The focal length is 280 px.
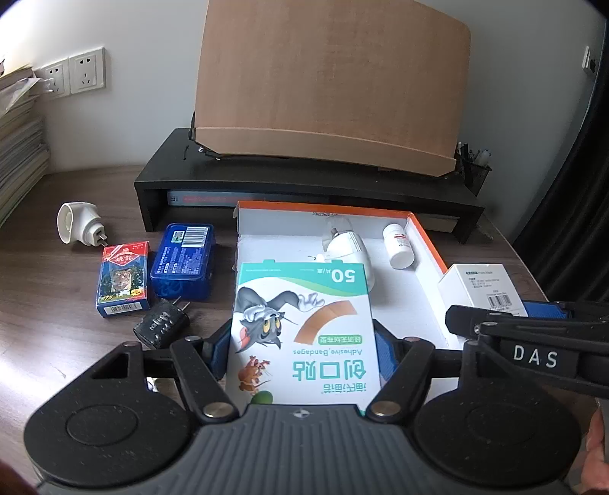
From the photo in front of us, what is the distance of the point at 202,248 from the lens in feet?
0.928

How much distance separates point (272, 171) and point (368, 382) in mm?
282

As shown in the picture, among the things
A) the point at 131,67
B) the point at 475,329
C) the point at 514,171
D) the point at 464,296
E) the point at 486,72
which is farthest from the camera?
the point at 514,171

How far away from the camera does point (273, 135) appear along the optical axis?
33.2cm

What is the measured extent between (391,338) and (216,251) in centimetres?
26.0

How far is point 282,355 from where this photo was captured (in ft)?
0.386

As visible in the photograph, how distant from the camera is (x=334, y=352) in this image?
0.119 metres

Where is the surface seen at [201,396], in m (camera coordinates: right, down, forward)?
(-0.027, 0.036, 0.066)

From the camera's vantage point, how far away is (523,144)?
515 millimetres

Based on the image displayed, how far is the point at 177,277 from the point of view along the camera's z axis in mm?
253

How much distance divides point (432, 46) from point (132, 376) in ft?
1.564

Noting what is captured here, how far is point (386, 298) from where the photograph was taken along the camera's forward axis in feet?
1.014

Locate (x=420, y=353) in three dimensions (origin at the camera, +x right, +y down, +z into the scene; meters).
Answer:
(0.042, 0.033, 0.091)

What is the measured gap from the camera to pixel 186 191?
1.199ft

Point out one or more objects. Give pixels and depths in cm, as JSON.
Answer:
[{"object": "bandage box", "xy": [305, 331], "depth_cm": 12.5}]

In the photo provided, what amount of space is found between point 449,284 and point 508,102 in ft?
1.917

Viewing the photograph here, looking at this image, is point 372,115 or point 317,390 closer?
point 317,390

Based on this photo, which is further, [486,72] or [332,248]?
[486,72]
